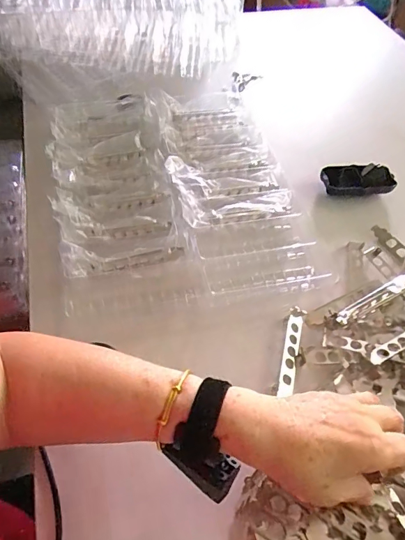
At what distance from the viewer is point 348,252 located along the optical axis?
0.567 m

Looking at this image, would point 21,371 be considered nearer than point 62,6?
Yes

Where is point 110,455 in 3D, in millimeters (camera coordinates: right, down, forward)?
(-86, 172, 381)

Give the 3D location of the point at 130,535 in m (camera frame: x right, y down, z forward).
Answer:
(-0.063, 0.230, 0.362)

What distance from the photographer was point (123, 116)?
0.668 meters

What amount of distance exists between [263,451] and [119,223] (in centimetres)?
34.1

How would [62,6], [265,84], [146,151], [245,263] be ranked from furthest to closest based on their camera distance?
[265,84], [62,6], [146,151], [245,263]

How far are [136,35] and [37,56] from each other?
19.8cm

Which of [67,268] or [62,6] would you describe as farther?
[62,6]

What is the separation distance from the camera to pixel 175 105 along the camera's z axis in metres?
0.674

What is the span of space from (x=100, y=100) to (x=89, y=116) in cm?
5.1

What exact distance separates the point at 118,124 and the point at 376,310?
49.2 cm

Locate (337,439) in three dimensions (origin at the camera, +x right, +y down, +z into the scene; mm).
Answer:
(99, 125, 308)

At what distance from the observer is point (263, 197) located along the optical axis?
22.22 inches

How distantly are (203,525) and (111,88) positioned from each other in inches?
27.19

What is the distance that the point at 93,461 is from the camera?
0.376 metres

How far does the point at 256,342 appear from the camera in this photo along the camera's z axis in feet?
1.593

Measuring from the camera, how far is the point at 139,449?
387 millimetres

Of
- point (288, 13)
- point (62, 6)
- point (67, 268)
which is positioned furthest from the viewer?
point (288, 13)

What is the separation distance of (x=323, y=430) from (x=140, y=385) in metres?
0.143

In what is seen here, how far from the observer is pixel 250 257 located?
0.536m

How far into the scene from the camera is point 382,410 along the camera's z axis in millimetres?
353

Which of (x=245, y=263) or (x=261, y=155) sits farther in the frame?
(x=261, y=155)
